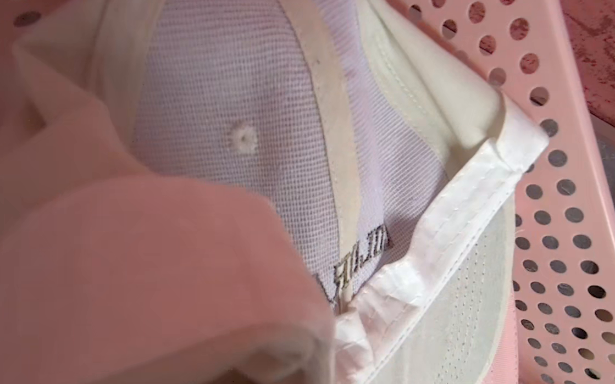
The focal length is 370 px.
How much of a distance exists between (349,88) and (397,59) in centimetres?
2.8

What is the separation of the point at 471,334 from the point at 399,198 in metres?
0.071

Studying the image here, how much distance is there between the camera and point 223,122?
109 mm

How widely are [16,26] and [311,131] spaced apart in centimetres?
9.5

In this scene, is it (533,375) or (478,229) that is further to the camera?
(533,375)

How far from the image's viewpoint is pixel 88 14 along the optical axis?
102 mm

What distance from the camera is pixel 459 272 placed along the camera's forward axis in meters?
0.155

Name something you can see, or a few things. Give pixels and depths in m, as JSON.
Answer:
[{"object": "basket", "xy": [592, 315], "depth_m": 0.195}, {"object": "embroidery", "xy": [354, 264], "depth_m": 0.135}]

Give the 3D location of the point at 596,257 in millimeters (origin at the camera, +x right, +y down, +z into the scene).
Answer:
(147, 32, 182)

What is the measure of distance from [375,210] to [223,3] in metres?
0.081

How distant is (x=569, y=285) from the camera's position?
0.655 feet

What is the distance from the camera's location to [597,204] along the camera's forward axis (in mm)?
173

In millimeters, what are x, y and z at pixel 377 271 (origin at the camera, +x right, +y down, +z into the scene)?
(28, 30, 144)

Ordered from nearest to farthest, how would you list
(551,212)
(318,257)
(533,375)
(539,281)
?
(318,257), (551,212), (539,281), (533,375)

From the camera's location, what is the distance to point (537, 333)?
0.748 ft

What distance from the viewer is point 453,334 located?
15.7 cm

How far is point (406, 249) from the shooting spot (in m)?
0.150

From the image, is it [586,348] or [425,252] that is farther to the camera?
[586,348]
